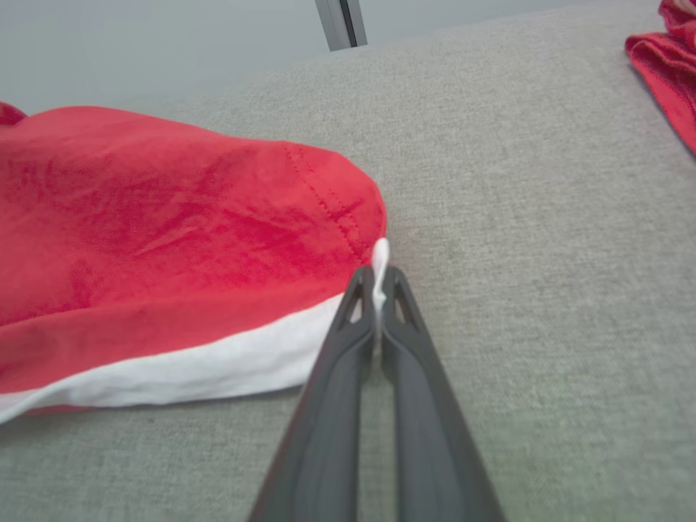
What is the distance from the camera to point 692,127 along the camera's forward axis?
0.130 metres

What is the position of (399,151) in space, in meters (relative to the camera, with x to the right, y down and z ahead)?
(0.025, -0.054, 0.172)

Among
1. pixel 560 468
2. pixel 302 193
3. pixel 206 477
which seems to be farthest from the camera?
pixel 302 193

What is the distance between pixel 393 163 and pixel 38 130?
0.146 meters

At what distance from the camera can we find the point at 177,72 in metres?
0.650

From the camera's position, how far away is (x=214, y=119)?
0.842 feet

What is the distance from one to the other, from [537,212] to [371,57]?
210 mm

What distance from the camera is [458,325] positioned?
0.110 meters

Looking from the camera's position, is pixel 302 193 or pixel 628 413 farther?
pixel 302 193

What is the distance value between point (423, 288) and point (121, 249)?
122 mm

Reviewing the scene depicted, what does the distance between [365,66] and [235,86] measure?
0.113 metres

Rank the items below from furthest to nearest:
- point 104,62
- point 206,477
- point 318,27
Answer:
1. point 104,62
2. point 318,27
3. point 206,477

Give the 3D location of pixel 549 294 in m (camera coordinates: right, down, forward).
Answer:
(0.064, 0.011, 0.108)

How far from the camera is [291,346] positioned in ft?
0.368

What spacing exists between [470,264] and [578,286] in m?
0.035

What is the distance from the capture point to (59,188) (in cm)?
14.5

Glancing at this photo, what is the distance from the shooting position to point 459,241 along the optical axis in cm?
12.9

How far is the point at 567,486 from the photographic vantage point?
0.080m

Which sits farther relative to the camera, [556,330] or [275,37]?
[275,37]

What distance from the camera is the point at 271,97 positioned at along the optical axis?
25.9 cm

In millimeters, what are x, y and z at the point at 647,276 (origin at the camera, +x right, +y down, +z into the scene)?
(95, 5, 103)

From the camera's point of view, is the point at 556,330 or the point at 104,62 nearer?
the point at 556,330

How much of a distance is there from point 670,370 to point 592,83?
155 mm
